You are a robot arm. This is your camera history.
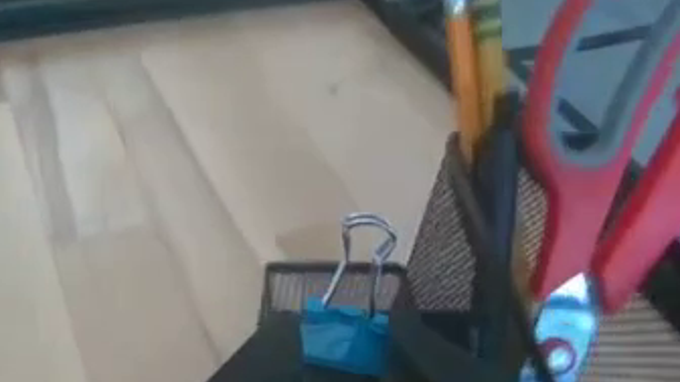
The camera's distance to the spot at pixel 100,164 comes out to 0.317 m.
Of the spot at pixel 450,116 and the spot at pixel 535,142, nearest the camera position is the spot at pixel 535,142.
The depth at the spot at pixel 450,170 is 0.209 m.
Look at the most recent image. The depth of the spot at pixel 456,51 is 0.190 m.
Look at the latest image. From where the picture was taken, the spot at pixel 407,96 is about 0.405 m away.
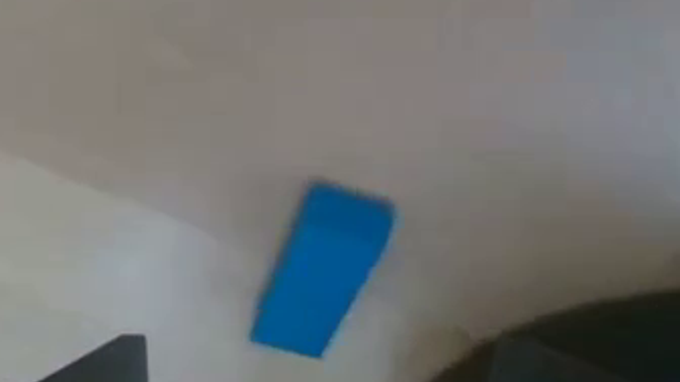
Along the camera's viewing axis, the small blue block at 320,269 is 0.156 m out.
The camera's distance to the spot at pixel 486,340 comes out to 0.173 m.
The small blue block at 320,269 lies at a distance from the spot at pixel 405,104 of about 0.045 m.
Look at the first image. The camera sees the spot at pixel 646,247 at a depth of 0.185 m.
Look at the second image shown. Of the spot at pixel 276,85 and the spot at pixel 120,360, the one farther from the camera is the spot at pixel 276,85.
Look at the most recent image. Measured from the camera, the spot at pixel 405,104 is 0.136 m away.
